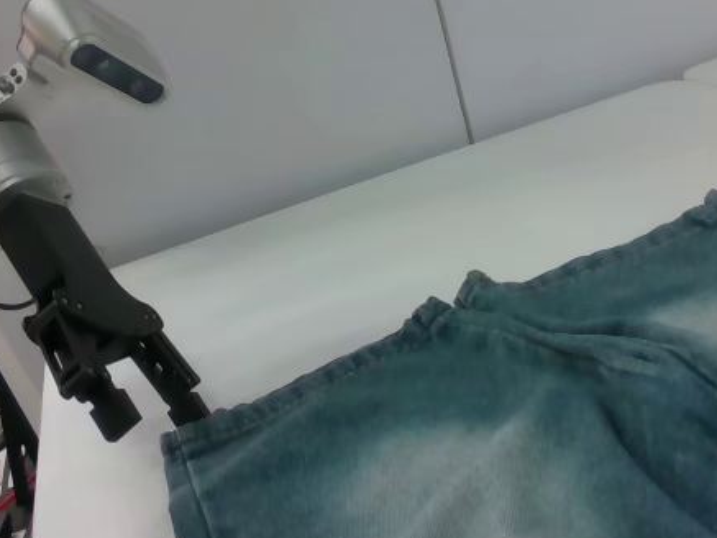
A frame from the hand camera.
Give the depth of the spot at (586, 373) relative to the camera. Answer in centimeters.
About 44.4 centimeters
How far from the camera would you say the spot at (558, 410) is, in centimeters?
About 43.1 centimeters
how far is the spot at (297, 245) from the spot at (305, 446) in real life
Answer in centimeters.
About 32.5 centimeters
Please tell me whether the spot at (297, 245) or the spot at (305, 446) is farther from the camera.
The spot at (297, 245)
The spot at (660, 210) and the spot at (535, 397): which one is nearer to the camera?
The spot at (535, 397)
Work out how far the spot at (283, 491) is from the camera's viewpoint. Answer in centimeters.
About 46.5 centimeters
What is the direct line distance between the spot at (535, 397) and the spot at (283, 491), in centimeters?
About 12.4 centimeters
